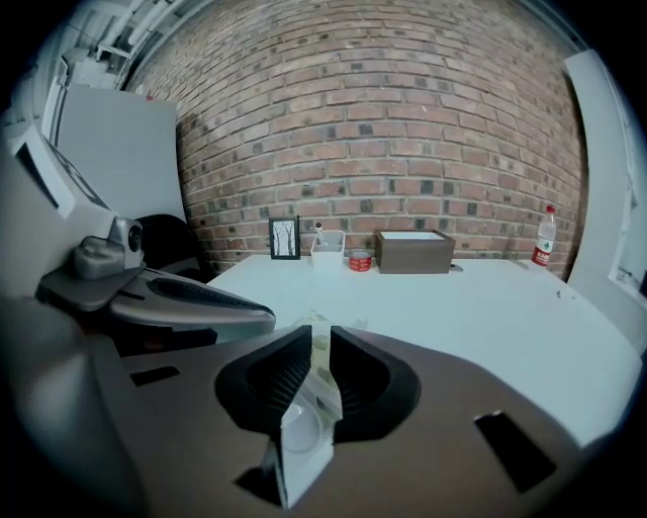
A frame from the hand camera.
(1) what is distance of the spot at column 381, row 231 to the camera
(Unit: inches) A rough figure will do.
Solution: 18 inches
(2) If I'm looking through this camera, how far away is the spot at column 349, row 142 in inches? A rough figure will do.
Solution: 15 inches
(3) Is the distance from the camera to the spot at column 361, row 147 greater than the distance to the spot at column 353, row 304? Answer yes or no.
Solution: yes
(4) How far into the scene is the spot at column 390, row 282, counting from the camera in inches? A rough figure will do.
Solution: 14 inches
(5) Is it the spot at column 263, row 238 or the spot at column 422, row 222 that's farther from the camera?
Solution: the spot at column 263, row 238
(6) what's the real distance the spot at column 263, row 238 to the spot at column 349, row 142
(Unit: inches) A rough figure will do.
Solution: 17 inches
